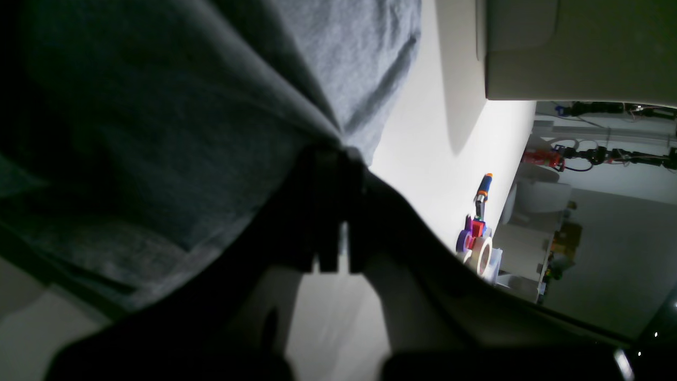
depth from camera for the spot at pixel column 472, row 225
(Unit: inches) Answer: 27.1 inches.
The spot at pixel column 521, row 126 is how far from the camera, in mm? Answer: 1144 millimetres.
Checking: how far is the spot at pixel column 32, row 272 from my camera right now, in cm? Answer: 10.7 centimetres.
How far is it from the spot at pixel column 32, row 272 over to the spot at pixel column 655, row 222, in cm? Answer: 402.6 centimetres.
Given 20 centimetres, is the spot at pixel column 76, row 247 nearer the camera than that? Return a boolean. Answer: True
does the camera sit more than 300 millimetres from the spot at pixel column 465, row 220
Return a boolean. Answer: True
